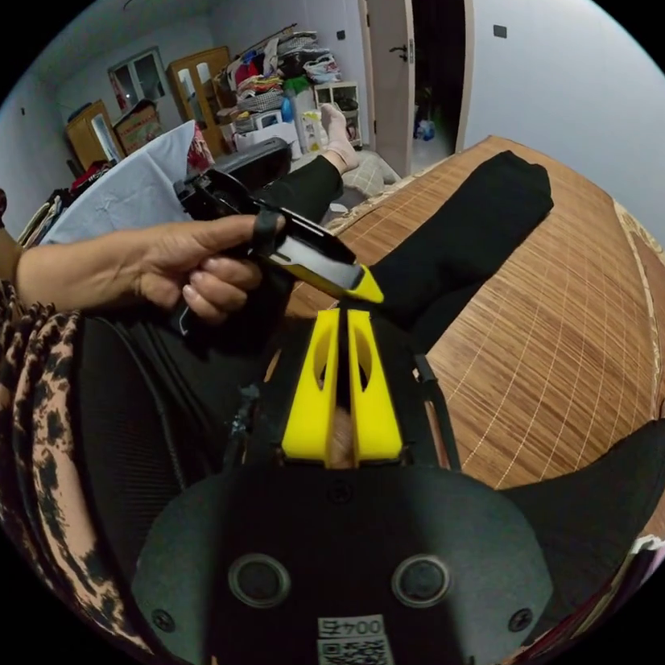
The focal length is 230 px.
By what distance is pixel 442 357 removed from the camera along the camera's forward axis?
31.8cm

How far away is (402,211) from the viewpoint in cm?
49.3

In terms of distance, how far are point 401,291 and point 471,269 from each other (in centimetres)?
15.4

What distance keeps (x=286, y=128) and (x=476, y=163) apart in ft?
7.699

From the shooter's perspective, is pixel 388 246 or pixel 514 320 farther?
pixel 388 246

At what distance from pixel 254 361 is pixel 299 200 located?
1.266ft

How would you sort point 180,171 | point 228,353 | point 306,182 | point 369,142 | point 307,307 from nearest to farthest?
1. point 228,353
2. point 307,307
3. point 306,182
4. point 180,171
5. point 369,142

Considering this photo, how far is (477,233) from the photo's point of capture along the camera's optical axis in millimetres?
397

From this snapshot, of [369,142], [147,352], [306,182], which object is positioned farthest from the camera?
[369,142]

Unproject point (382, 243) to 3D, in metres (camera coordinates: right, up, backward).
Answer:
(0.104, 0.186, -0.442)

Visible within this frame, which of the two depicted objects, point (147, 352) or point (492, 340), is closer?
point (147, 352)

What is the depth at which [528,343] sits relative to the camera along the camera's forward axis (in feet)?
0.995

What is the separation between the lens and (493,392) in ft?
0.921

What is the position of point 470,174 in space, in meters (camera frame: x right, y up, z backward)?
(0.450, 0.518, -0.541)

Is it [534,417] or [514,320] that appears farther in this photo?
[514,320]

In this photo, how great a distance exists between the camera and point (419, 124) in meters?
2.255

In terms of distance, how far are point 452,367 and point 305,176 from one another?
0.591 m

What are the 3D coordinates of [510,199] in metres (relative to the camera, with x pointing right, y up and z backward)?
(0.505, 0.378, -0.448)

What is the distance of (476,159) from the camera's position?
65.4cm

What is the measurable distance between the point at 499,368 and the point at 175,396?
437 mm

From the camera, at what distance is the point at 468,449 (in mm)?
251

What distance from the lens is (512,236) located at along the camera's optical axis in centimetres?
39.9

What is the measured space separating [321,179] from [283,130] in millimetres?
2323
